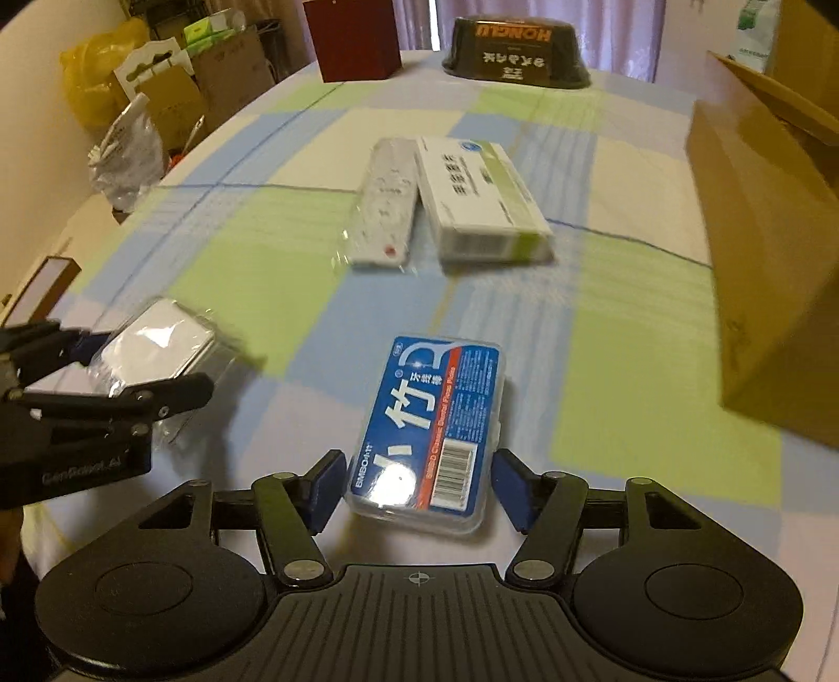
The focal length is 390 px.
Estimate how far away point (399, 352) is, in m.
0.150
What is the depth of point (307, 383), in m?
0.205
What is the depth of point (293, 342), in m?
0.221
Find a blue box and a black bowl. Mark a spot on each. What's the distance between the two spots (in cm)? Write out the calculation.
Blue box: pixel (428, 432), depth ≈ 13.0 cm
Black bowl: pixel (517, 50), depth ≈ 37.3 cm
Gap in the image plane ≈ 44.2 cm
Depth gap = 37.3 - 13.0 = 24.3 cm
Total distance = √(gap in the image plane² + depth gap²) = √(44.2² + 24.3²) = 50.4 cm
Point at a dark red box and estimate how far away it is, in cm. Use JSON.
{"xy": [356, 37], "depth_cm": 39.2}
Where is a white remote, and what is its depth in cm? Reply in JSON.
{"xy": [385, 205], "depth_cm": 26.0}
